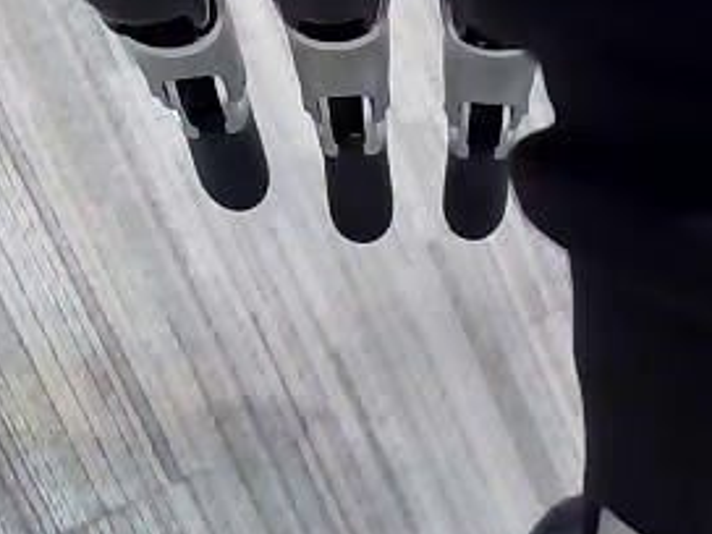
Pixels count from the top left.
nearer the camera, the spot at pixel (328, 519) or the spot at pixel (367, 17): spot at pixel (367, 17)
the spot at pixel (95, 221) observed depth (metres): 0.582
the spot at pixel (689, 456) z distance from camera (metres): 0.063
depth to the spot at pixel (32, 56) (metres): 0.590
